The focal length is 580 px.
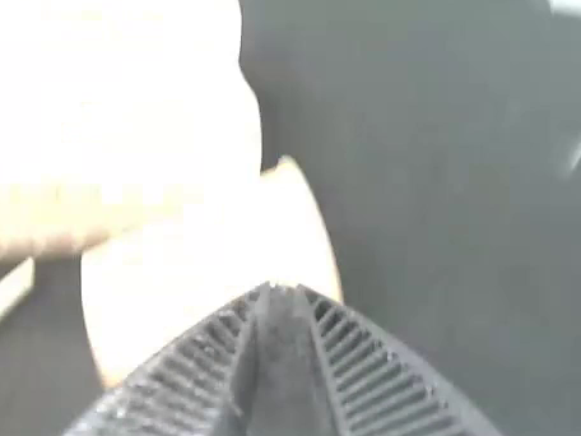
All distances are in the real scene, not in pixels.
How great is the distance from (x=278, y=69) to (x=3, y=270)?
0.604 feet

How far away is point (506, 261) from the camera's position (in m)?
0.28

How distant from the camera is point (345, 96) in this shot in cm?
33.9

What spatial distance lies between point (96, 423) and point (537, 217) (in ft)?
0.86

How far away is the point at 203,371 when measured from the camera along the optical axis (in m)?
0.10

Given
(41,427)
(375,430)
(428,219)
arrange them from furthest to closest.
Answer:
(428,219) → (41,427) → (375,430)

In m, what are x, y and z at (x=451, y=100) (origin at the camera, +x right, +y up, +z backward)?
(0.097, 0.071, -0.341)

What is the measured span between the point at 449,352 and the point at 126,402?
0.19 metres

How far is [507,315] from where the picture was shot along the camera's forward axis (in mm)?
266

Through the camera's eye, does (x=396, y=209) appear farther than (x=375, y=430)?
Yes

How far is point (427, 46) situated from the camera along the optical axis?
1.200 feet

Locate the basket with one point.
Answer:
[78,96]

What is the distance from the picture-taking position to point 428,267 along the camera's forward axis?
27.8 cm

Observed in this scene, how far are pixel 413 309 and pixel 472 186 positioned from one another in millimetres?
82

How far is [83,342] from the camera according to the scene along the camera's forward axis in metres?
0.25

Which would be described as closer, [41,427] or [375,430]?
[375,430]

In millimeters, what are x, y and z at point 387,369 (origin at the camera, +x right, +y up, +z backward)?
(17, -26, -102)

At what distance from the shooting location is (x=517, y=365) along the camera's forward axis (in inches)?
9.98
